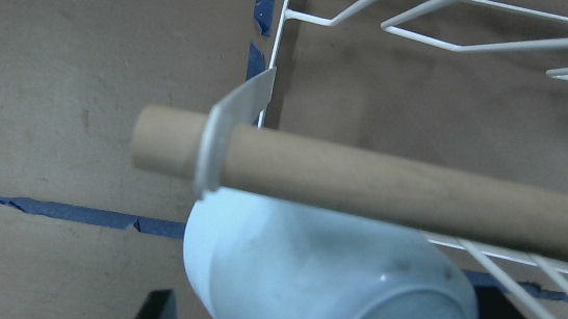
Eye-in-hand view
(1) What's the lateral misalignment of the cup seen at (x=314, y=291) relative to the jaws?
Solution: Left by 4 millimeters
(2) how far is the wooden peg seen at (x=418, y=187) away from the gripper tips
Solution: 86 millimeters
